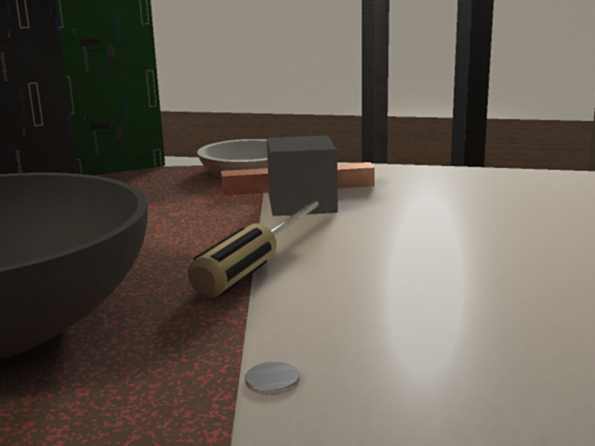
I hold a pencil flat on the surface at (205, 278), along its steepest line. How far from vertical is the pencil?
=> 0 deg
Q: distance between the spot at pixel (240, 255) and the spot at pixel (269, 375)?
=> 3.2 inches
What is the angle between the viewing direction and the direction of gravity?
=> 71 deg
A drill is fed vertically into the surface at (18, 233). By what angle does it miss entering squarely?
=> 53 deg
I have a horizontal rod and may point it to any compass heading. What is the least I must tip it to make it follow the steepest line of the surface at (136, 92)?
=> 90 deg
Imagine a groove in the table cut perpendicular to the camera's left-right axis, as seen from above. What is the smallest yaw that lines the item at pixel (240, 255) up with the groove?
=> 26 deg
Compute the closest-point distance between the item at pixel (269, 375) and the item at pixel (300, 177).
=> 6.8 inches
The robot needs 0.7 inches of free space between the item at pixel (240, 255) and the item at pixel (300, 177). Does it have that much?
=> Nope
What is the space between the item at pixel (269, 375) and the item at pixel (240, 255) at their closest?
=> 2.3 inches
